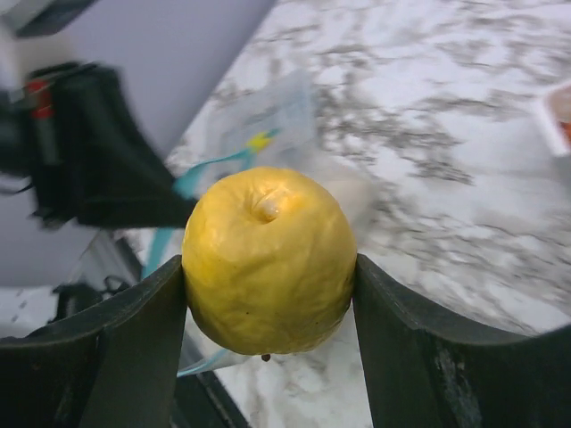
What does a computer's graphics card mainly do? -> Renders images for display
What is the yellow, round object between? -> Two black gripper fingers
depth from camera for the spot at pixel (351,292) -> 131 mm.
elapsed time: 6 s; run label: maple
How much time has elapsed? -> 6 s
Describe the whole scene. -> A round yellow object that looks like a fruit is held between two black gripper fingers. Behind it, out of focus, are a white surface with grey marbled patches and a clear plastic bag with blue-green edging. Another dark mechanical part reaches in from the left, and part of a pale container shows at the right edge.
Estimate the camera's range to the yellow lemon-like fruit at (269,258). -> 111 mm.
